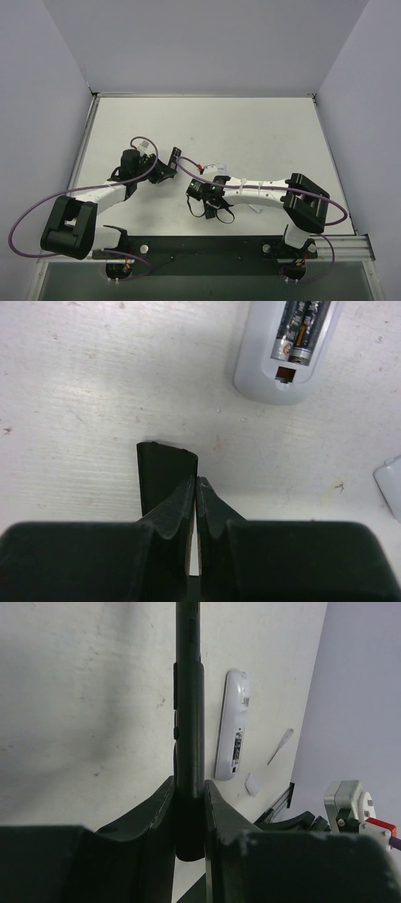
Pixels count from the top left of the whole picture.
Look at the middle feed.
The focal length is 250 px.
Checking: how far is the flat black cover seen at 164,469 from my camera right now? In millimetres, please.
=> Approximately 164mm.
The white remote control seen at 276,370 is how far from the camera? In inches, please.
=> About 5.0in from the camera.
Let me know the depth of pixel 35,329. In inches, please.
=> Roughly 5.0in from the viewpoint.
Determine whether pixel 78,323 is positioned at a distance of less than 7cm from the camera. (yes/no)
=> No.
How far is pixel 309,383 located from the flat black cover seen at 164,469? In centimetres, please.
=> Somewhere around 10.0cm.
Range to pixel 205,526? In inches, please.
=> It's 2.9in away.
